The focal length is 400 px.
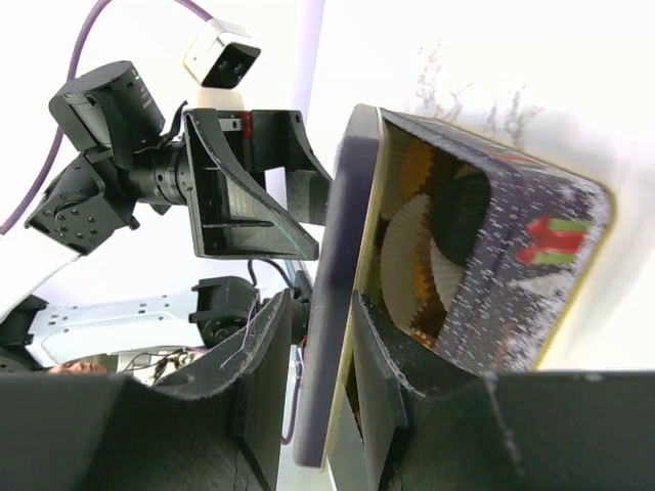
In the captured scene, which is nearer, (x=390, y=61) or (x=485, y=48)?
(x=485, y=48)

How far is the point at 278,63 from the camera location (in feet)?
2.312

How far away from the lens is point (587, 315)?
15.9cm

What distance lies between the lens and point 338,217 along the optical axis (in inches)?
6.24

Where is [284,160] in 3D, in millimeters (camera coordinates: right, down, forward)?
(-38, -78, 362)

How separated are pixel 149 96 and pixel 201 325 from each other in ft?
0.874

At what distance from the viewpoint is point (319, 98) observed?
61.1 cm

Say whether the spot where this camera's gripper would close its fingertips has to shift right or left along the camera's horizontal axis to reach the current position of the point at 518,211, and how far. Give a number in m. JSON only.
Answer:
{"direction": "right", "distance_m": 0.070}

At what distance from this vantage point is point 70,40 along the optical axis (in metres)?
0.622

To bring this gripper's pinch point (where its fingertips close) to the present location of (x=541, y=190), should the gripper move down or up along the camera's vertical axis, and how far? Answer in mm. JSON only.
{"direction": "up", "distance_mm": 41}

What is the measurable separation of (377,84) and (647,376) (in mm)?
401

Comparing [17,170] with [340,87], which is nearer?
[340,87]

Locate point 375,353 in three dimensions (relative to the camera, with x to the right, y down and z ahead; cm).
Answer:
(1.1, 2.4, 9.1)

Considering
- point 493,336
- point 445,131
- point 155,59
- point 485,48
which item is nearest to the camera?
point 493,336

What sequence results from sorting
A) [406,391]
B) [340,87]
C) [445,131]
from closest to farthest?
1. [406,391]
2. [445,131]
3. [340,87]

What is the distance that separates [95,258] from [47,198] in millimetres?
481

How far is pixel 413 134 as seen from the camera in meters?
0.205

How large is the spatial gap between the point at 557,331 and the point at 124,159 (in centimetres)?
32.2

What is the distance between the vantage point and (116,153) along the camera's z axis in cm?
31.7

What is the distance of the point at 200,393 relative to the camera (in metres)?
0.061

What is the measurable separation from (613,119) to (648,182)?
3.1 cm

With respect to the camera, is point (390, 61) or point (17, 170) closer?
point (390, 61)

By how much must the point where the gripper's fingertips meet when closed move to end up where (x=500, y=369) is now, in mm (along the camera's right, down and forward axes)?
(79, 34, 27)

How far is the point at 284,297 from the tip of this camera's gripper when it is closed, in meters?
0.015

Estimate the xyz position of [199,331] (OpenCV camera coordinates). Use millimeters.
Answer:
(-153, 103, 482)

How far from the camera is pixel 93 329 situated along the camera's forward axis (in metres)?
0.467

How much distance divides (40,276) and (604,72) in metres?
0.473
